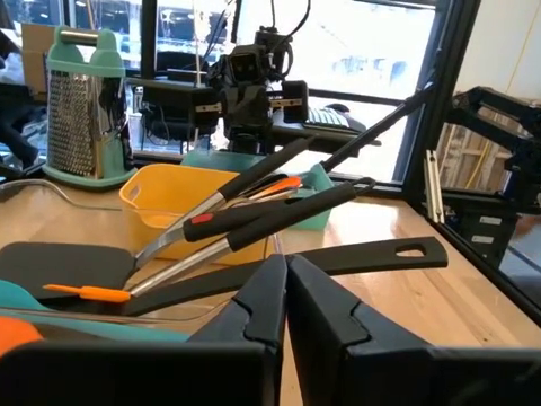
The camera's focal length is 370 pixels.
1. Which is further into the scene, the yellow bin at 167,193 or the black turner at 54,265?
yellow bin
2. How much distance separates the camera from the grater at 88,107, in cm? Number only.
58.1
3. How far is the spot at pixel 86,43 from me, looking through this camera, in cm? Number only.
57.2
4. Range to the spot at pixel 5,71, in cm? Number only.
192.5
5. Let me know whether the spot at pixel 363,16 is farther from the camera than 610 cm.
No
